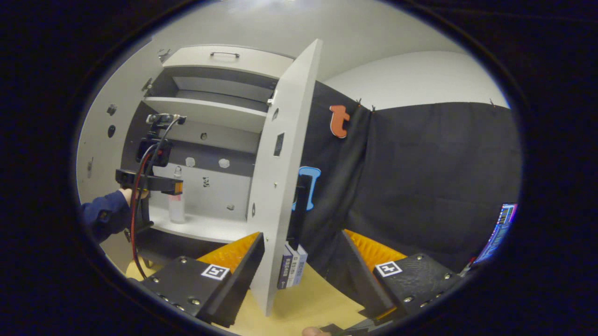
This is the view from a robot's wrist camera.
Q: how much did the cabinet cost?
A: i can't tell its price from the photo.
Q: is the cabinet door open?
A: yes, it's open.
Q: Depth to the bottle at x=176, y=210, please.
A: 0.405 m or so.
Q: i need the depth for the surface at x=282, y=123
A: Looks like 0.244 m.
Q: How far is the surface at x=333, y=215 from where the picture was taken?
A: Approximately 1.099 m.
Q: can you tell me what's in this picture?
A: it's a fisheye view from a gripper with black and orange jaws, showing a white cabinet with its door open, a clear bottle inside, another gripper device on the left, and black curtains behind.
